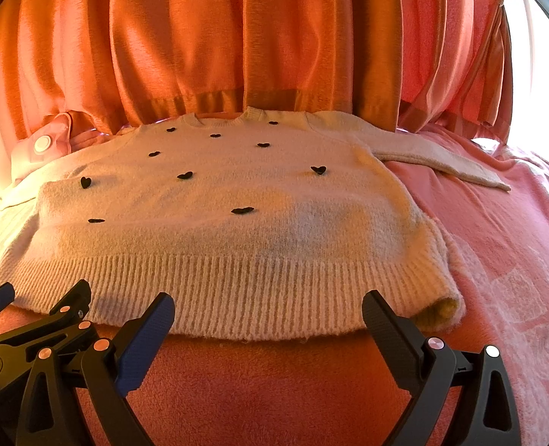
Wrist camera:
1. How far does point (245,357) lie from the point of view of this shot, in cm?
13.2 cm.
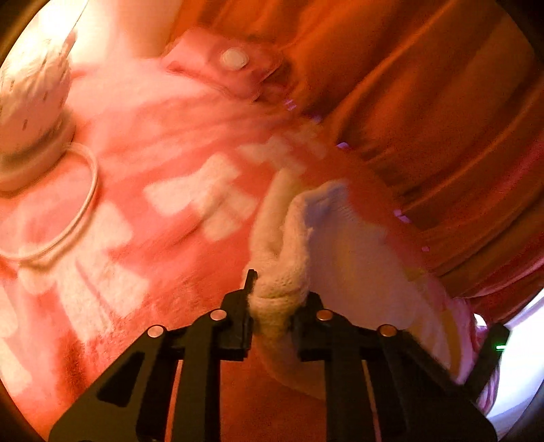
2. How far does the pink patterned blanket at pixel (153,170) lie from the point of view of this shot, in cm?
18.3 cm.
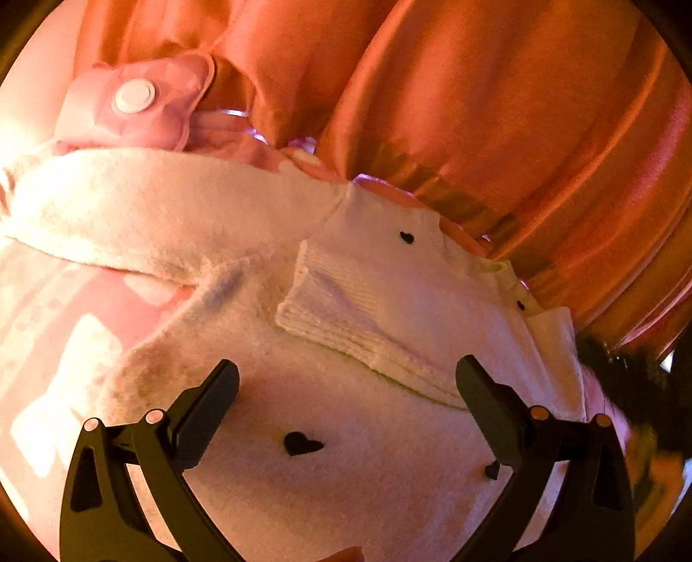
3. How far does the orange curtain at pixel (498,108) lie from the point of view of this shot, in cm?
21.3 cm.
